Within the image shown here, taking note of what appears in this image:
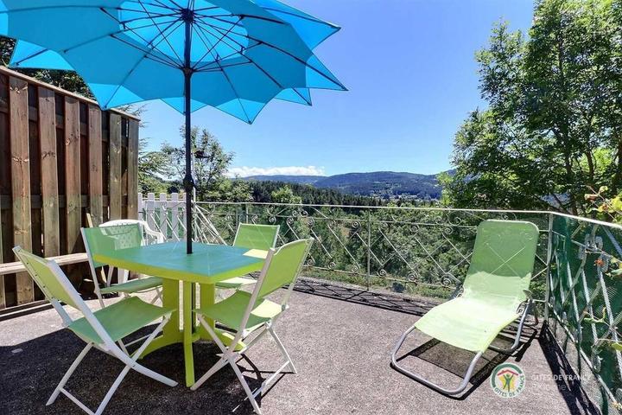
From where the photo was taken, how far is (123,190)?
14.3 ft

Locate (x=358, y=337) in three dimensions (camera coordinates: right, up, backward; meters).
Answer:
(0.44, -1.20, -2.83)

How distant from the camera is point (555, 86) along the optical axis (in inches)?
379

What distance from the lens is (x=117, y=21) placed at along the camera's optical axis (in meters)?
2.34

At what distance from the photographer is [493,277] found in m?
2.96

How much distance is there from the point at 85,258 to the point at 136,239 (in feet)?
3.33

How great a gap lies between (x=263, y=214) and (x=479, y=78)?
1113 centimetres

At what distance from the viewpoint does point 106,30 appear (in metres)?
2.37

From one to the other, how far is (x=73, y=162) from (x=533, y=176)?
41.0 feet

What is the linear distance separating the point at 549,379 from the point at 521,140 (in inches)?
454

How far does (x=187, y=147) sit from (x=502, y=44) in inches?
528

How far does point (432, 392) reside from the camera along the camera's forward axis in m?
2.06

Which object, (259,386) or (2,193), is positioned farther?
(2,193)

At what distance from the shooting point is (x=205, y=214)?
5754 millimetres

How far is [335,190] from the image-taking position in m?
14.8

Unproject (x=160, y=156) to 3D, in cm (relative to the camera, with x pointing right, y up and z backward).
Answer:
(-804, 274, -1633)

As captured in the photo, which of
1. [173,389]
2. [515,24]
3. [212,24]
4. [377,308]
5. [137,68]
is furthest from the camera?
[515,24]

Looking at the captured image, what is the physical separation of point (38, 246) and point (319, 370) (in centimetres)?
344

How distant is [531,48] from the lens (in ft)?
34.1

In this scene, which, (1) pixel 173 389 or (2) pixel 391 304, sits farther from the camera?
(2) pixel 391 304

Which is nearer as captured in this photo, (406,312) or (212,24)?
(212,24)

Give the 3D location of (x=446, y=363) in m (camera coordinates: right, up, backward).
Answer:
(1.07, -1.23, -2.41)

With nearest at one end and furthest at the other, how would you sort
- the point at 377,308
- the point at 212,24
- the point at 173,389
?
the point at 173,389
the point at 212,24
the point at 377,308
